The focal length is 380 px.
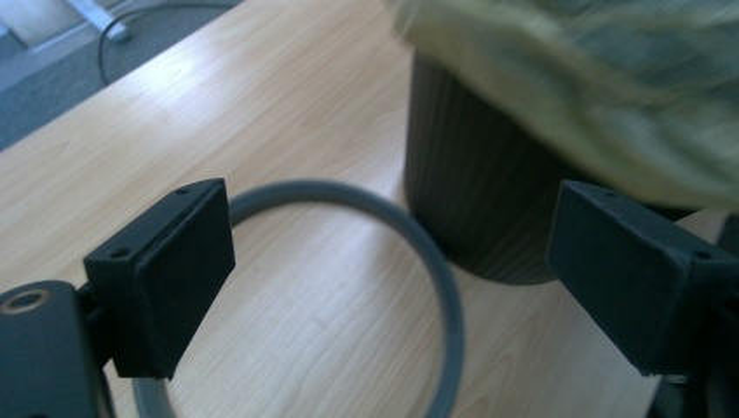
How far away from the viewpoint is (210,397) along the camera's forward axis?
11.19 inches

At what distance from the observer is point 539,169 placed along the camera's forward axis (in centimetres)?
20.1

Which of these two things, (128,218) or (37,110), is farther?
(37,110)

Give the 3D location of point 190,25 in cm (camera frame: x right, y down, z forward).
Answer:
(-68.9, -71.1, 145.0)

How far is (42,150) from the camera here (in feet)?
1.277

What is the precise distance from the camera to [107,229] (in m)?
0.349

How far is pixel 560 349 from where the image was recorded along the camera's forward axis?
0.304 meters

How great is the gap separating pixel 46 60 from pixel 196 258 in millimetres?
1779

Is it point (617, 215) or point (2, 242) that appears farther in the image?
point (2, 242)

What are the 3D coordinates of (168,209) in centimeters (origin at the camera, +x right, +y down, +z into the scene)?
(-4.3, 0.0, 8.1)

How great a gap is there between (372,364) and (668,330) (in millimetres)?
257

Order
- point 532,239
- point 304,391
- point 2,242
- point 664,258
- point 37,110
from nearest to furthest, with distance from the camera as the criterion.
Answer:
point 664,258, point 532,239, point 304,391, point 2,242, point 37,110

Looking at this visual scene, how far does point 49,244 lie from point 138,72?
221mm

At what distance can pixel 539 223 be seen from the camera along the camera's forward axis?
237 millimetres

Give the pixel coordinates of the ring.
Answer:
(436,253)

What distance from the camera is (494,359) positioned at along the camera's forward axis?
30.0 centimetres

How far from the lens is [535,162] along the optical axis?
7.81 inches

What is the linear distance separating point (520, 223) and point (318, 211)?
18.7 cm
